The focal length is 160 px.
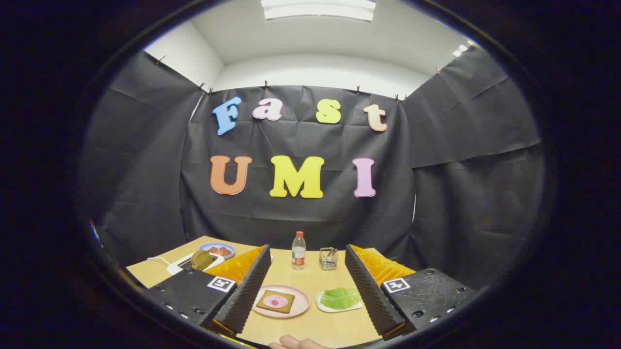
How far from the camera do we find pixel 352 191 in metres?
1.030

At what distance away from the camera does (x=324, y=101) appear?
3.552ft

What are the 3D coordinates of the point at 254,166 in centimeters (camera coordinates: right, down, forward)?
(-40.6, -9.3, 100.2)

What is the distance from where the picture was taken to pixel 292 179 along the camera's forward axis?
1020 millimetres

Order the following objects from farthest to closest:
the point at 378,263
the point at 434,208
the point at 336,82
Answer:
the point at 336,82 > the point at 434,208 > the point at 378,263

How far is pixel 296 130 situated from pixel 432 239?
1.270m

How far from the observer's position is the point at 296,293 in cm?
39.0

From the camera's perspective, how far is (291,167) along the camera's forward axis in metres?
1.025

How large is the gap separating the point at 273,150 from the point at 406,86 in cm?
159.3

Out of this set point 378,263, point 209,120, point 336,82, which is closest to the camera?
point 378,263

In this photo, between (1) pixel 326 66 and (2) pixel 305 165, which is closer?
(2) pixel 305 165

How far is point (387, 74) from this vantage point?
1198mm

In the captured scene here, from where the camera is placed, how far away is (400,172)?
1.017 meters

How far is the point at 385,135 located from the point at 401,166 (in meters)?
0.291

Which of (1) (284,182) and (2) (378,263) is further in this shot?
(1) (284,182)

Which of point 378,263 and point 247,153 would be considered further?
point 247,153

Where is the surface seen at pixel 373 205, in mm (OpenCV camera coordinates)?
(414, 224, 1032)

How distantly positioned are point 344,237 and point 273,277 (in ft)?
2.013

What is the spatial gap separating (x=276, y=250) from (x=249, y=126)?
99.5cm

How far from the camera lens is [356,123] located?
1079 millimetres

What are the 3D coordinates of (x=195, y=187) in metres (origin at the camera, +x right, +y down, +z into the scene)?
(-0.865, 0.077, 0.880)

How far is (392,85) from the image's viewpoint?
1168 millimetres

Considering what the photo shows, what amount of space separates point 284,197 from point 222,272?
94.4 centimetres
